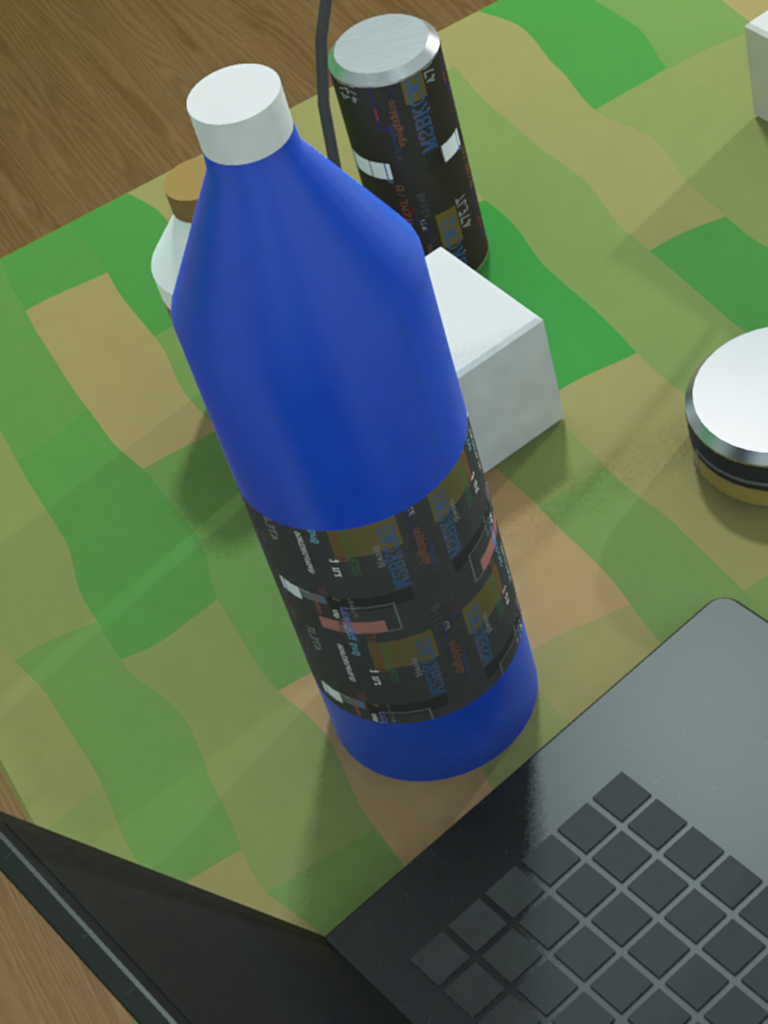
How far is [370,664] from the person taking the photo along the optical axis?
0.776m

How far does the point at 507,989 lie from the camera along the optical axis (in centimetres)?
74.7

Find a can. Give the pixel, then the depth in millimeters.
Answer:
(409, 131), 954 millimeters

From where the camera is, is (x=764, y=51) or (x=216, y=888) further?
(x=764, y=51)

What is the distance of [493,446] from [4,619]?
0.237 m

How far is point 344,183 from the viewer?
0.665 m

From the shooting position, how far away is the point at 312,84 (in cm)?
260.9

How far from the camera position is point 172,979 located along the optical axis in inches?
23.12

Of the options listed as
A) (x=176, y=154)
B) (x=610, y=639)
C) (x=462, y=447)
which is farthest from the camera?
(x=176, y=154)

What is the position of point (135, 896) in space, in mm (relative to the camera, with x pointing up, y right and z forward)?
(-120, -78, 644)

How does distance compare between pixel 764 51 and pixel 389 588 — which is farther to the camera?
pixel 764 51

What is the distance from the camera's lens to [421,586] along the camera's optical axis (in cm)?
74.7

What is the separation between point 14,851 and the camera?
1.982 ft

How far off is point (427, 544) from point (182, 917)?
162 mm

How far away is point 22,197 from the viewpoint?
2.584 meters

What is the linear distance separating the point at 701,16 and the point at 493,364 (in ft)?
1.109

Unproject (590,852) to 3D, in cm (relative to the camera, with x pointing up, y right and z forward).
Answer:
(-12.9, 7.8, 77.8)

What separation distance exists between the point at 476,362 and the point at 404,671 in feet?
0.572
